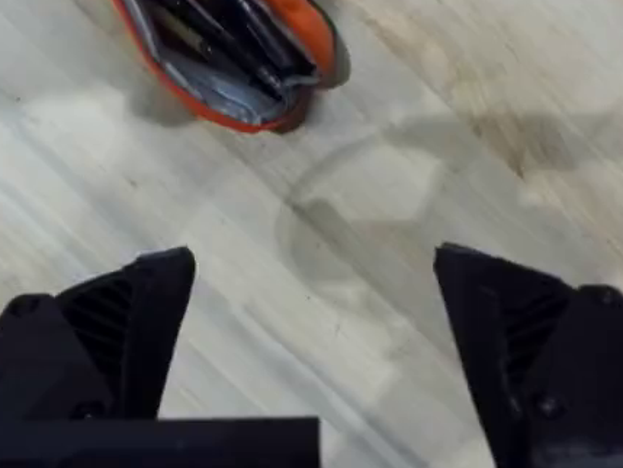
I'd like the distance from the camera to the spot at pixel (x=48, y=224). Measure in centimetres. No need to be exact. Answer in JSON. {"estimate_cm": 44}
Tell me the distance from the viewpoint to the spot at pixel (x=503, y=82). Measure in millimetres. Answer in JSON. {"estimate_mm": 373}
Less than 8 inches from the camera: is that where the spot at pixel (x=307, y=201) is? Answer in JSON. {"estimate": false}
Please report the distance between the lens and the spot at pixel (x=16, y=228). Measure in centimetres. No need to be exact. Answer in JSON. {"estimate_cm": 45}
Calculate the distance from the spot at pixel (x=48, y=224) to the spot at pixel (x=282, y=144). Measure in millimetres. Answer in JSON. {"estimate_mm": 211}
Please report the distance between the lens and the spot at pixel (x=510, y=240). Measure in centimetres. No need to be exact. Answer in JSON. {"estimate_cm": 40}
